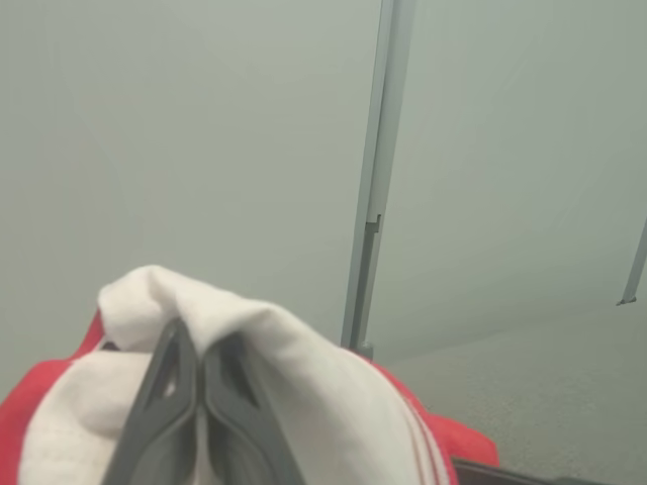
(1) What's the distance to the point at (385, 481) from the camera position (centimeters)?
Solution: 8.6
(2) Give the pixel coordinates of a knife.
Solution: not in frame
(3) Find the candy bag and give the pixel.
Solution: not in the image
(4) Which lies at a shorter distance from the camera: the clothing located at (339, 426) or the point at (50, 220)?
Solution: clothing located at (339, 426)
